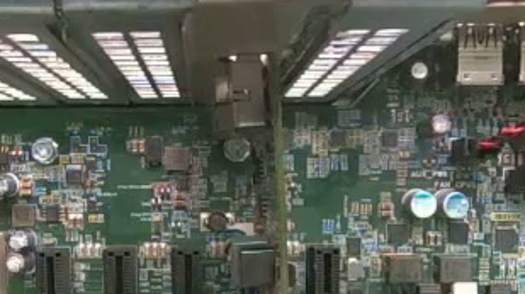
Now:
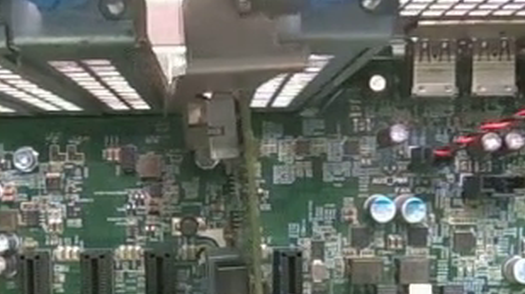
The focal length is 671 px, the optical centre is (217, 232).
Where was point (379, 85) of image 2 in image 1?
[421, 73]
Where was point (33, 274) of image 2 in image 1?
[53, 272]
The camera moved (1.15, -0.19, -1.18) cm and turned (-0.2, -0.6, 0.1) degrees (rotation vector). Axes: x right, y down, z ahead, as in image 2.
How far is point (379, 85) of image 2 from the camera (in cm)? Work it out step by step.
In image 1: (421, 73)
Lens distortion: small
Without the rotation = (421, 73) rotated by (0.2, 0.6, -0.1) degrees = (429, 70)
Disparity in x = 429 - 379 = 50 px
Pixels from centre = 429 - 217 = 212 px
Depth = (focal length * move right - pixels from centre * move ahead) / disparity = (671 * 1.15 - 212 * (-1.18)) / 50 = (771.65 - (-250.16)) / 50 = 1021.81 / 50 = 20.4 cm
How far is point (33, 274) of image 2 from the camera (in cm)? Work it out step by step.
In image 1: (53, 272)
Lens distortion: small
Without the rotation = (53, 272) rotated by (0.2, 0.6, -0.1) degrees = (61, 270)
Disparity in x = 61 - 33 = 28 px
Pixels from centre = 61 - 217 = -156 px
Depth = (focal length * move right - pixels from centre * move ahead) / disparity = (671 * 1.15 - (-156) * (-1.18)) / 28 = (771.65 - 184.08) / 28 = 587.57 / 28 = 21.0 cm
